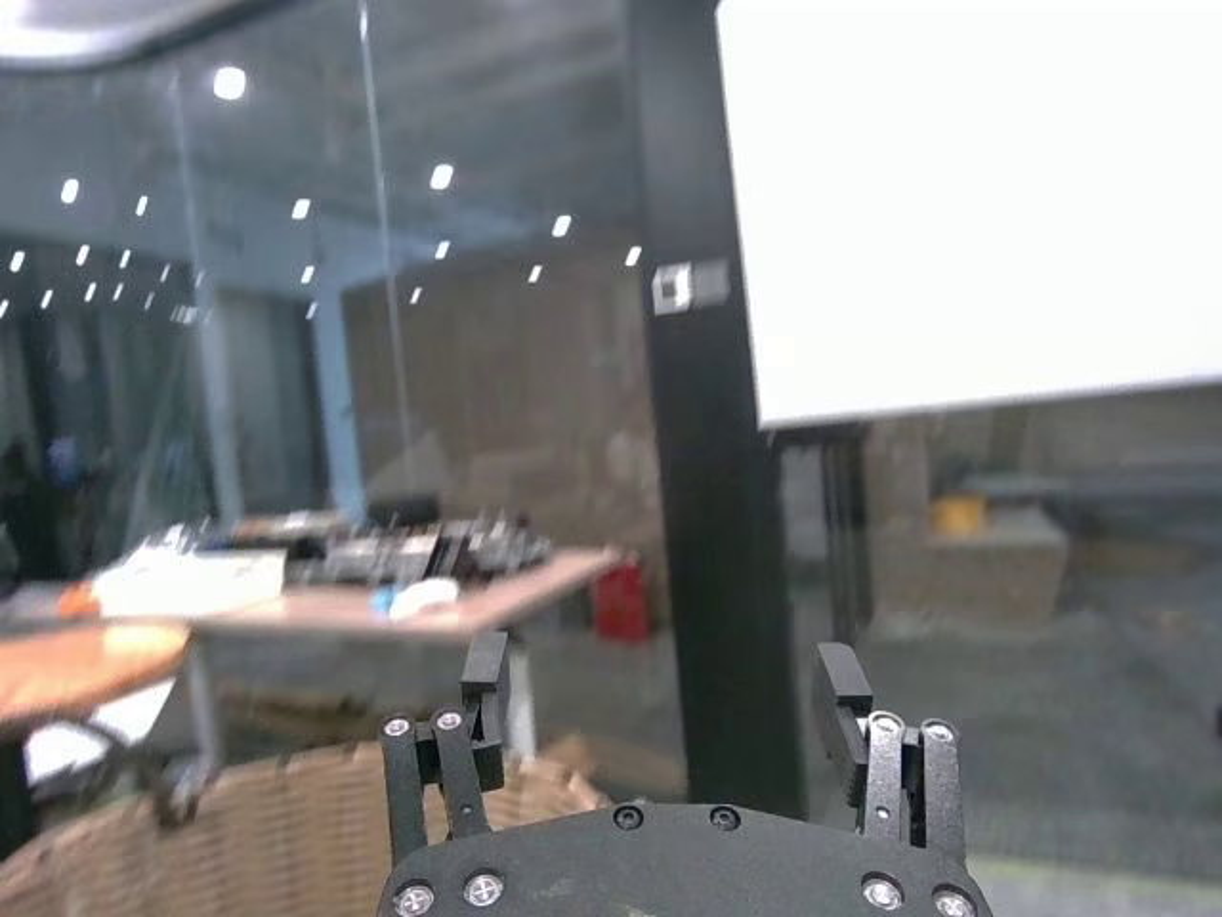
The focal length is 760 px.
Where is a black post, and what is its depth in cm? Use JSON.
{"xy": [718, 469], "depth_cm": 181.4}
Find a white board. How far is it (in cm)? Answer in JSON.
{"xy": [978, 186], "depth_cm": 152.8}
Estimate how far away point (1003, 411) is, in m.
1.589
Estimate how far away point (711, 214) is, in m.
1.757
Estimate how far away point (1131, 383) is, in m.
1.465
